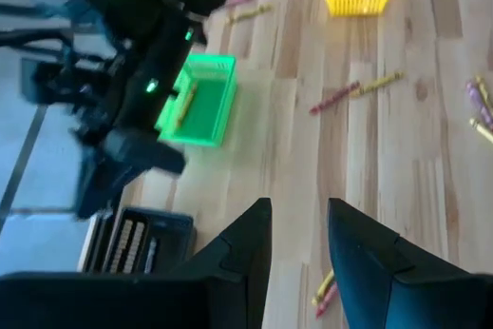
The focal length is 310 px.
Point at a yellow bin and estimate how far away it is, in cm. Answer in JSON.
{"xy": [364, 2], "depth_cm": 50.4}
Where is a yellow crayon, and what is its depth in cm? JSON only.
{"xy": [478, 125], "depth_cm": 43.8}
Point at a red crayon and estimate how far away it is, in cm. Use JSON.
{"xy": [353, 87], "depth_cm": 49.8}
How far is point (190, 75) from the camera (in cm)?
54.1
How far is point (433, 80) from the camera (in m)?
0.48
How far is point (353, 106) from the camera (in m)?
0.49
